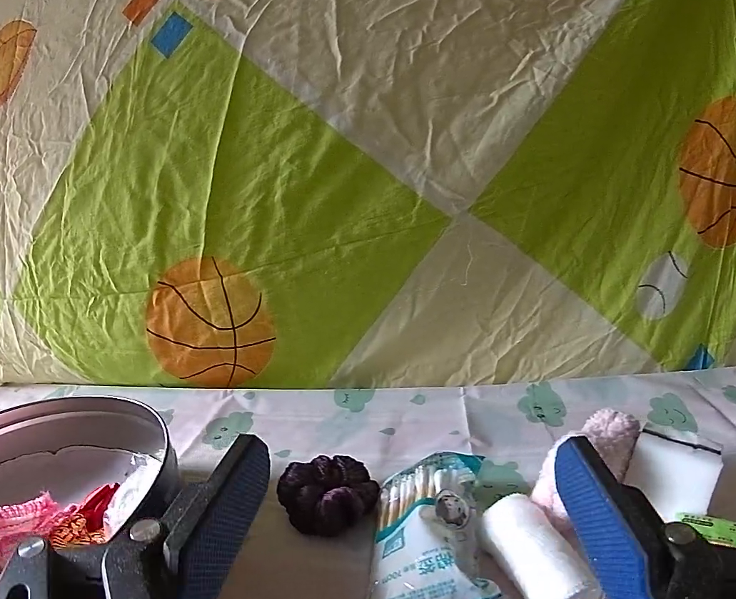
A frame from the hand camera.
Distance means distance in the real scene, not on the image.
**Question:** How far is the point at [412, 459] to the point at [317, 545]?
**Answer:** around 10.8 cm

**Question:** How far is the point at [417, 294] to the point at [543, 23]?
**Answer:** around 28.1 cm

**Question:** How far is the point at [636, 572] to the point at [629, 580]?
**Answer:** around 0.3 cm

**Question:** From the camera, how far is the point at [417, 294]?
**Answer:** around 40.3 cm

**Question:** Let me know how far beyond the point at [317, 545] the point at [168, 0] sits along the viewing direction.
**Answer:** around 10.3 cm

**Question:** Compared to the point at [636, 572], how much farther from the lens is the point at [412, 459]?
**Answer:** around 25.4 cm

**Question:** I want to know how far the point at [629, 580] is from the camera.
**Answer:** around 5.8 cm

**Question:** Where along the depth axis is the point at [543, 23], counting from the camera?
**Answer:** around 31.3 cm

